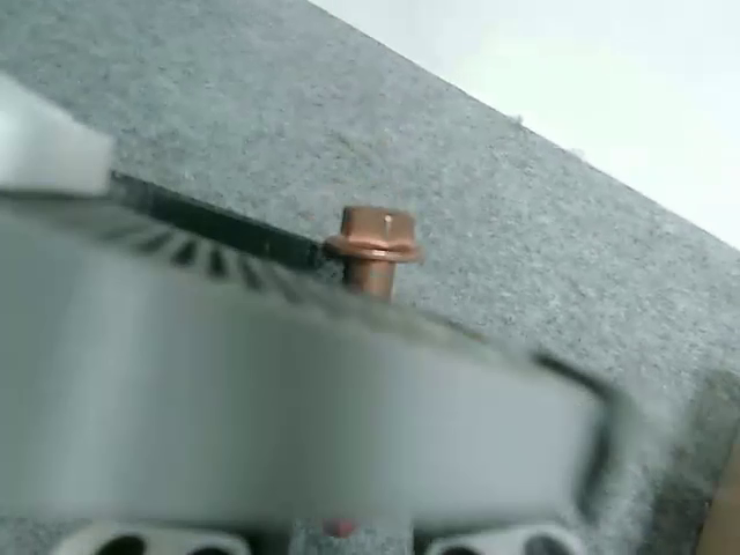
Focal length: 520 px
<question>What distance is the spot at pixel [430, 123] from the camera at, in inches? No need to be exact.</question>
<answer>Approx. 18 inches</answer>
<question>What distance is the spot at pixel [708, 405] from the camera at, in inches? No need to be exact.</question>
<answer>Approx. 11 inches</answer>
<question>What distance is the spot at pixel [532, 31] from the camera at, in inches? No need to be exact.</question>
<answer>Approx. 18 inches</answer>
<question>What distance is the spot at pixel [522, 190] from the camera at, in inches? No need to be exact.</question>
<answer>Approx. 16 inches</answer>
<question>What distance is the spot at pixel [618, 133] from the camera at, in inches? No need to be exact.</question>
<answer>Approx. 17 inches</answer>
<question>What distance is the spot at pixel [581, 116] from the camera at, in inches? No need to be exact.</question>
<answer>Approx. 18 inches</answer>
